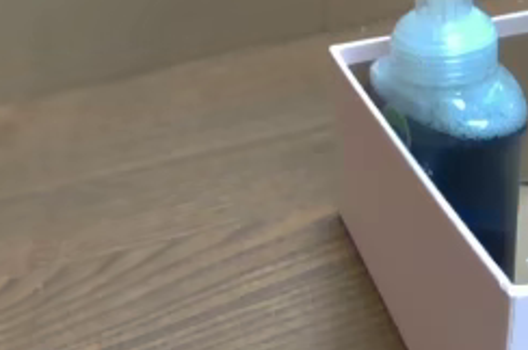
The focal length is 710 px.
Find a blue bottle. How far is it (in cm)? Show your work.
Pixel: (446, 91)
Edges: (386, 114), (518, 88)
Size in pixels = √((518 - 386)² + (114 - 88)²) = 135 px
True size ≈ 5.3 cm
Depth = focal length · true size / size in pixels = 710 · 5.3 / 135 = 27.9 cm
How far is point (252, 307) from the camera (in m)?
0.347
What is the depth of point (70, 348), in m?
0.342
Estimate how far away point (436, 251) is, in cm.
24.2
